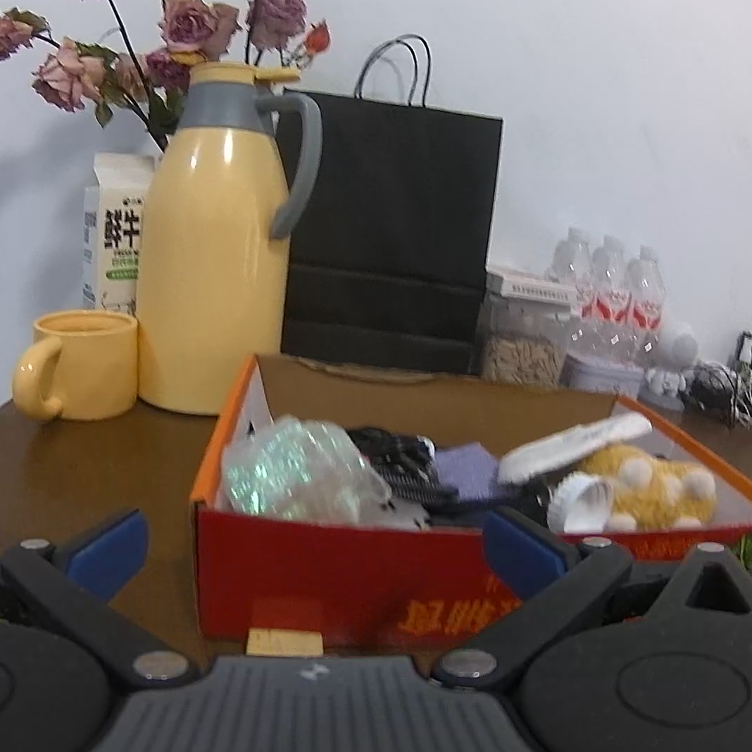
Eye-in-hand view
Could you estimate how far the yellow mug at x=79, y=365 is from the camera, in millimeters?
397

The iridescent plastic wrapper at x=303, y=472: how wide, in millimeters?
40

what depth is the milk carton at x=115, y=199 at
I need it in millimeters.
475

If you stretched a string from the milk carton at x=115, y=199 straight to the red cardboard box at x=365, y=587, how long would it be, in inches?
17.4

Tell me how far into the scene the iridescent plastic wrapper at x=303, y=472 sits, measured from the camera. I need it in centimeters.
20.1

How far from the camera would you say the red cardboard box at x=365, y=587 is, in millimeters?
197

